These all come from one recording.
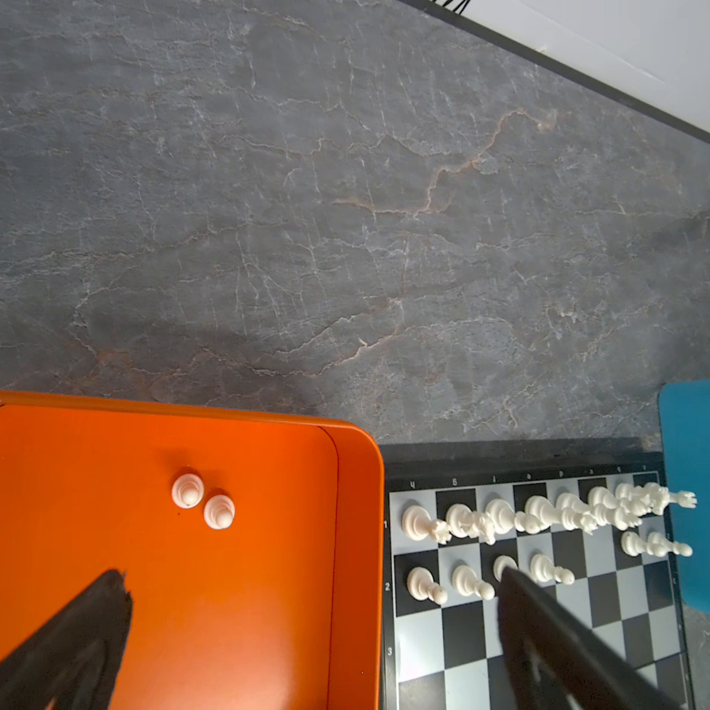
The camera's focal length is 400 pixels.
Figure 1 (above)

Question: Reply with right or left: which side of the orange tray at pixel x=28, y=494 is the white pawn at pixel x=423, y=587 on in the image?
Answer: Right.

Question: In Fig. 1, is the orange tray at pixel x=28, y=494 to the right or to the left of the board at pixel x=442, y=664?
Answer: Left.

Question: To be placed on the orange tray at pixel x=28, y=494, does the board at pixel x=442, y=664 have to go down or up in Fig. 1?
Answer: Up.

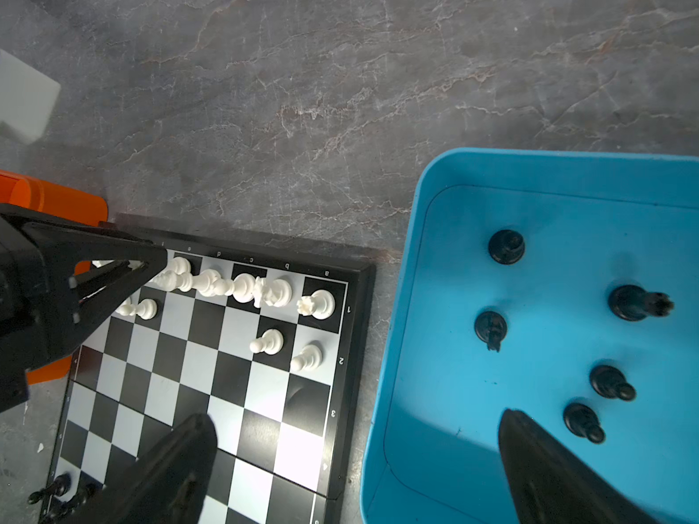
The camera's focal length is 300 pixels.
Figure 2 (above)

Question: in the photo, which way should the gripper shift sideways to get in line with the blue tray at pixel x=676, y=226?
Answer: Right.

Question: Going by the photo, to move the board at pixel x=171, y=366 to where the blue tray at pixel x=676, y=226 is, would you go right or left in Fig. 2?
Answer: Right.

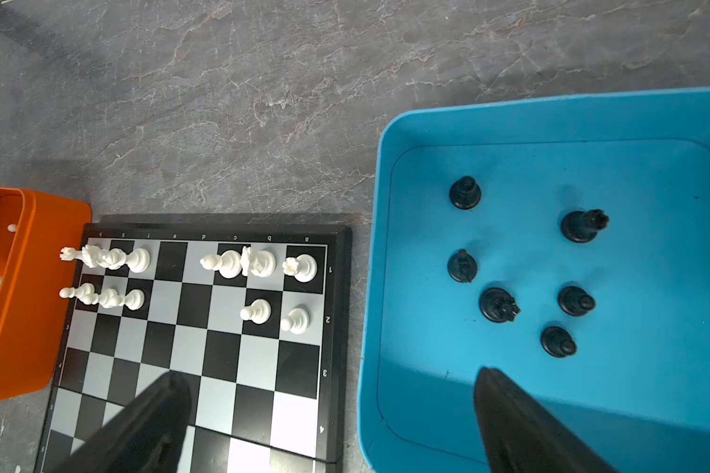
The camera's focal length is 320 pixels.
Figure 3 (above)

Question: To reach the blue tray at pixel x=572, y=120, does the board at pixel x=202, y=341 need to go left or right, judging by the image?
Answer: Right.

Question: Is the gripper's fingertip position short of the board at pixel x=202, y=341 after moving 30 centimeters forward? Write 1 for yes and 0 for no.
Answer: 0

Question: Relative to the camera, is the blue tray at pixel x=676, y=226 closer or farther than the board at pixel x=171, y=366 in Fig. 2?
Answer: Closer.

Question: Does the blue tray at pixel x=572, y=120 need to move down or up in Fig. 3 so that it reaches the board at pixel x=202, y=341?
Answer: Down.

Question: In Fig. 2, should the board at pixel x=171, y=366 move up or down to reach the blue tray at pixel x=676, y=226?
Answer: Up.

